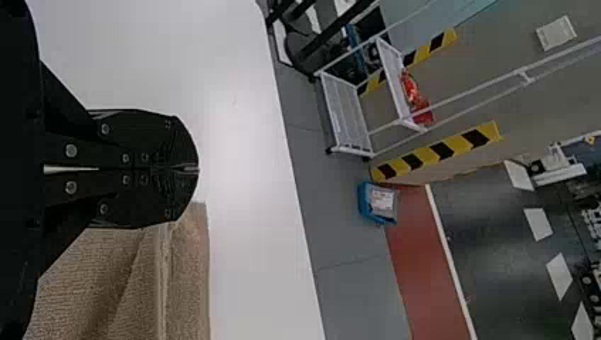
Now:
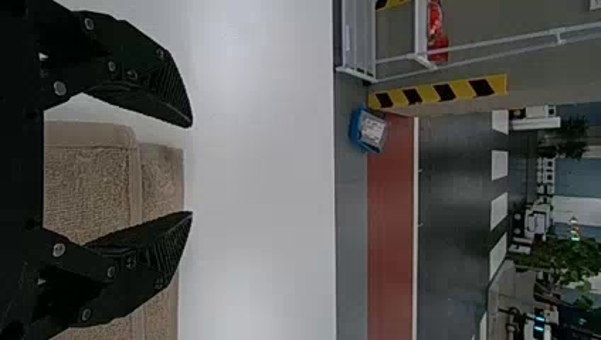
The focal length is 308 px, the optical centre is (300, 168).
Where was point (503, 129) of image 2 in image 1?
[527, 186]
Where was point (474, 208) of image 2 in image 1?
[528, 276]
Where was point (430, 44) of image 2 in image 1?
[412, 109]
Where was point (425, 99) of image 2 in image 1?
[426, 161]
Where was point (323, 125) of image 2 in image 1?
[275, 141]
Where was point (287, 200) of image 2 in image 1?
[239, 209]
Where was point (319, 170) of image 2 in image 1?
[277, 183]
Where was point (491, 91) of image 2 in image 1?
[485, 139]
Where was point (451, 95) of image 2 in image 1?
[449, 152]
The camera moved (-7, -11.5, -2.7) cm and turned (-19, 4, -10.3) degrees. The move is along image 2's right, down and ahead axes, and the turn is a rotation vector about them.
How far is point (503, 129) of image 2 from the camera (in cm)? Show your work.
Same point in image 1: (527, 186)
Lens distortion: small
With the camera's turn undone = (527, 186) rotated by (19, -4, 10.3) degrees = (501, 122)
Parallax in y = 122 - 129 = -7 px, too small to triangulate
Depth ≈ 644.6 cm
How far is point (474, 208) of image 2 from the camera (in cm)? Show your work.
Same point in image 1: (528, 276)
Lens distortion: small
With the camera's turn undone = (528, 276) rotated by (19, -4, 10.3) degrees = (470, 200)
Parallax in y = 200 - 208 = -8 px, too small to triangulate
Depth ≈ 452.4 cm
